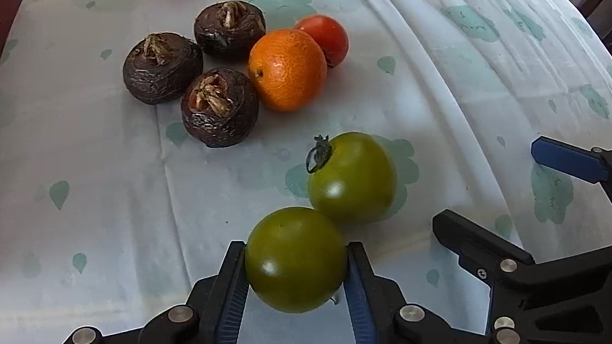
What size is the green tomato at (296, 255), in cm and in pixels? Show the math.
Physical size ≈ 3.7 cm
Edges: (296, 207), (296, 313)
Size in pixels = 313 − 207 = 106 px
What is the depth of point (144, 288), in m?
0.12
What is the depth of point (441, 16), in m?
0.23
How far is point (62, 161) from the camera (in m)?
0.13
